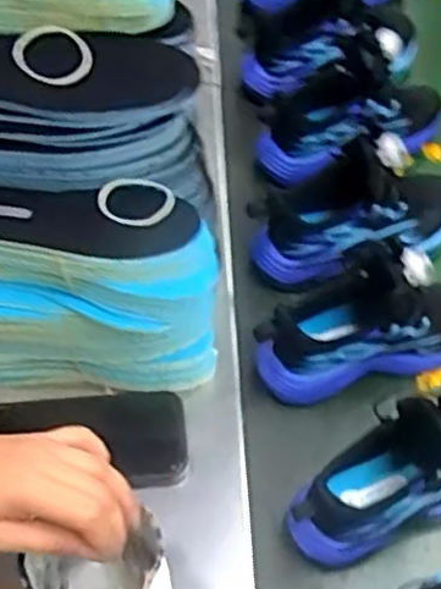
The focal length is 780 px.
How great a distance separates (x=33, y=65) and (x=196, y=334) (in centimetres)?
21.7

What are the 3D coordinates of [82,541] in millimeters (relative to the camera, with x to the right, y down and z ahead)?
(-76, 136, 424)

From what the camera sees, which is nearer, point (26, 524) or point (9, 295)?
point (26, 524)

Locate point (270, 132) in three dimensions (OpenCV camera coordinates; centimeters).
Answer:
(5.2, -15.5, 80.8)

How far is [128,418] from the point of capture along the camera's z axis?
648mm

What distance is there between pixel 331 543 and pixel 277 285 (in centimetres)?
26.0

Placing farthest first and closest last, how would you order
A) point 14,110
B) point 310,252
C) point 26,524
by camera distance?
point 310,252 > point 14,110 > point 26,524

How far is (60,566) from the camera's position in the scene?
481mm

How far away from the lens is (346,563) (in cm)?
57.1

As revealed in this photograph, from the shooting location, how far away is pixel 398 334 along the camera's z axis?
638mm

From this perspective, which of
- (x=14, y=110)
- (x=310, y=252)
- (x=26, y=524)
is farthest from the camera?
(x=310, y=252)

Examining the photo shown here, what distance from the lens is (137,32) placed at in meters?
0.60

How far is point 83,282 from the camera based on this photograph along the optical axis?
0.57 m

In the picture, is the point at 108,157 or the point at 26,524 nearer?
the point at 26,524

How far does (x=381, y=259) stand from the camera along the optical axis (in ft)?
2.00

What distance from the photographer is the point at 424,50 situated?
1054 millimetres

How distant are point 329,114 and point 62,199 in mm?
315

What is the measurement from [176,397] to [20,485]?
0.25 meters

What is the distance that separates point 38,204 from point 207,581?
296mm

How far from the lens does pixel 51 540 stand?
1.387 ft

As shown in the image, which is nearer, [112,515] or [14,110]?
[112,515]

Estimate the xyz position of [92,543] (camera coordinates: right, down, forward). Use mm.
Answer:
(-70, 135, 417)

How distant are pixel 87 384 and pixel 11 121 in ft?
0.68
